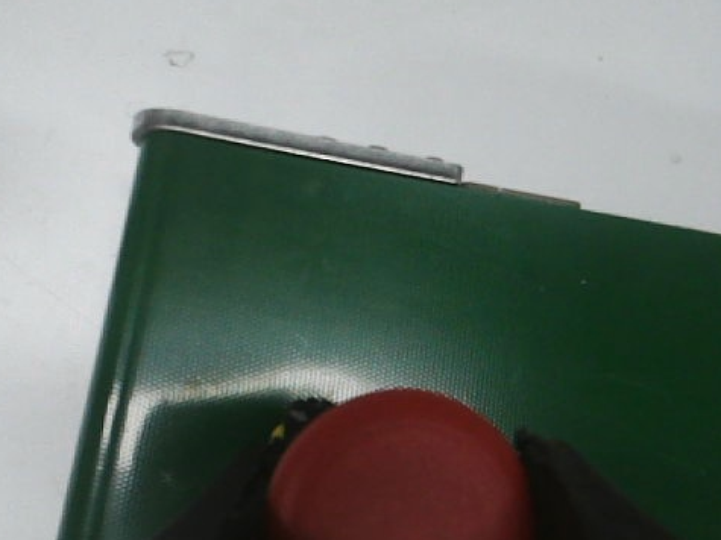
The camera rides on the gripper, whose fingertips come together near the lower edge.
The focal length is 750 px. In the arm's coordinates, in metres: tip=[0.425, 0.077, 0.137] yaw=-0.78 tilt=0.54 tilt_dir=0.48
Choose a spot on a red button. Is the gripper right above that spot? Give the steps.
Red button: pixel (401, 502)
Where the gripper would land: (395, 537)
Error right in the image ~ -0.003 m
Error up in the image ~ 0.007 m
Image right, in the arm's axes = (cos(yaw), sin(yaw)) = (cos(-0.78), sin(-0.78)) = (0.711, -0.703)
Image up, in the arm's axes = (-sin(yaw), cos(yaw)) = (0.703, 0.711)
Move = error right * image right + error up * image up = -0.003 * (0.711, -0.703) + 0.007 * (0.703, 0.711) = (0.003, 0.007) m
Target = tip + move = (0.425, 0.077) + (0.003, 0.007) = (0.428, 0.084) m
Distance to move = sqrt(0.003**2 + 0.007**2) = 0.008 m
Lined up (within 0.02 m)? 0.008 < 0.02, so yes
